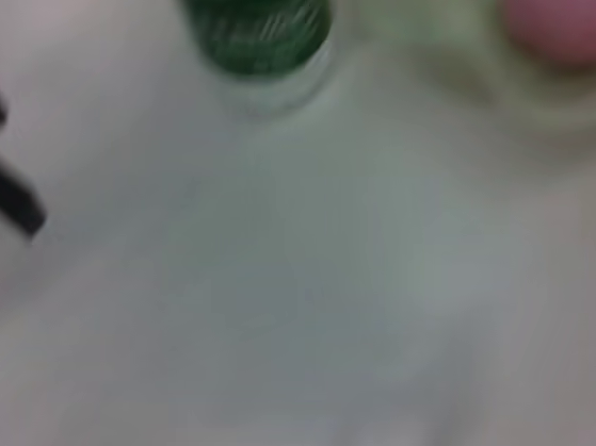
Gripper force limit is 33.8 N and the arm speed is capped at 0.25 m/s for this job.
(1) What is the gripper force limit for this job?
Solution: 33.8 N
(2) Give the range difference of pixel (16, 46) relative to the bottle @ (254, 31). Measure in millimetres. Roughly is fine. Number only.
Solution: 88
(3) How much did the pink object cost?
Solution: I can't tell its price from the photo.
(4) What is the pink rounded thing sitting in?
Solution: It appears to be in a pale green container, such as a bowl or dish.
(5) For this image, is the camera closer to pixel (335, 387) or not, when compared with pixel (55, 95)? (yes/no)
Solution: Yes.
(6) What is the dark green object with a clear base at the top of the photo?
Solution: It looks like a blurry bottle or similar container, seen only in part.
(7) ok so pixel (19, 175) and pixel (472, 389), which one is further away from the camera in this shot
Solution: pixel (19, 175)
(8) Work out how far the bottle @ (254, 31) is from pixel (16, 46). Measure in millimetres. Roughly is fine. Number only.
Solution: 148
